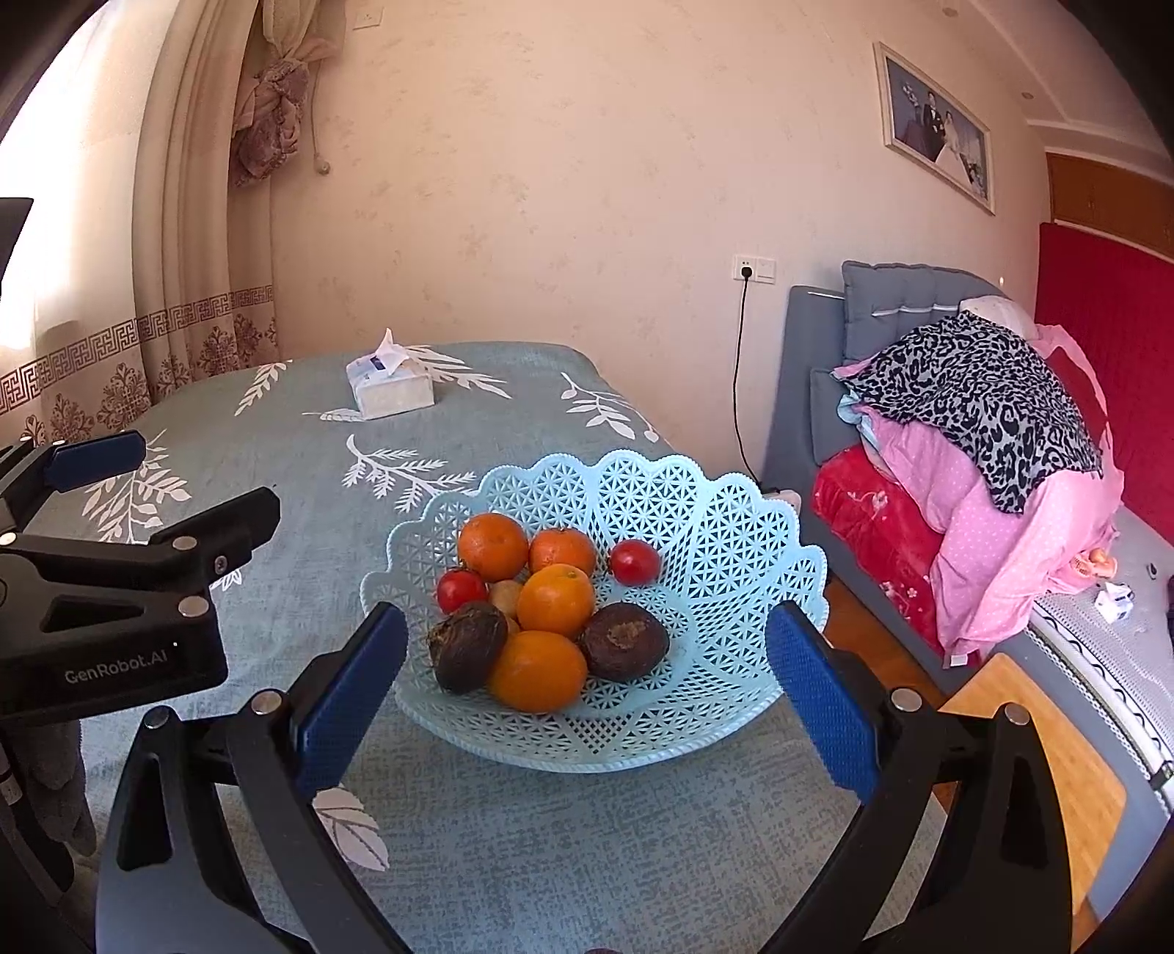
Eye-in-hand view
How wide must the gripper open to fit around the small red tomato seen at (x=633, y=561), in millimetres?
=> approximately 30 mm
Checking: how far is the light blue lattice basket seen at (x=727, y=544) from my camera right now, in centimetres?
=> approximately 25.2 cm
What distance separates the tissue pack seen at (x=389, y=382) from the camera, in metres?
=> approximately 0.480 m
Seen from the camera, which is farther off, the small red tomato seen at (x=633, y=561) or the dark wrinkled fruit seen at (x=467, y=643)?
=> the small red tomato
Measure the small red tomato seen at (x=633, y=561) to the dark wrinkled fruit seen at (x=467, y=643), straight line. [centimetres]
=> approximately 11.5 cm
